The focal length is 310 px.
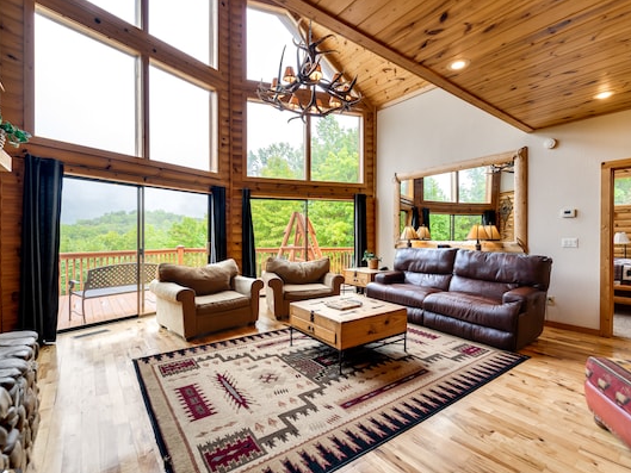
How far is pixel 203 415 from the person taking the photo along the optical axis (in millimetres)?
2060

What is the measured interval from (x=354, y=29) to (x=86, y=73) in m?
3.91

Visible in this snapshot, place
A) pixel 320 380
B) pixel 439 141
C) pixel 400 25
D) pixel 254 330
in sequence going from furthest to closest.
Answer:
pixel 439 141 > pixel 254 330 > pixel 320 380 > pixel 400 25

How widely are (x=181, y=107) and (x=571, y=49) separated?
5022 millimetres

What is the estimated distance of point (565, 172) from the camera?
3.86 metres

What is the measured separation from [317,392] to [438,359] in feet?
4.21

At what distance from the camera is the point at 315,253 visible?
6478 mm

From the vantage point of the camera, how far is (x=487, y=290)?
378cm

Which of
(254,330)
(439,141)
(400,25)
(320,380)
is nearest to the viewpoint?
(400,25)

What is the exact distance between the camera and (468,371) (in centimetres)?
264

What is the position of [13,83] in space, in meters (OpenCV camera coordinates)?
(-3.22, -1.63, 3.49)

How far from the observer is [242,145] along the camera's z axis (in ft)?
18.5

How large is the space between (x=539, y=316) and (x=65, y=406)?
438 cm

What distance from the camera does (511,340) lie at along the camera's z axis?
3.02 m

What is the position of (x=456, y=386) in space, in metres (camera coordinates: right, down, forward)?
(1.11, 1.18, 2.37)

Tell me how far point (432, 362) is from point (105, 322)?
13.2ft

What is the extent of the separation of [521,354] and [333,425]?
7.35 ft

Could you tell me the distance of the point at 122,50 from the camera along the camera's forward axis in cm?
446

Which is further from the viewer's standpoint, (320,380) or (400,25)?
(320,380)

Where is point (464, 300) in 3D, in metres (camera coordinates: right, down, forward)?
(1.71, 0.74, 3.46)

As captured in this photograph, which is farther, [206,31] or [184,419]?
[206,31]

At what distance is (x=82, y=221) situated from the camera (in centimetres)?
414
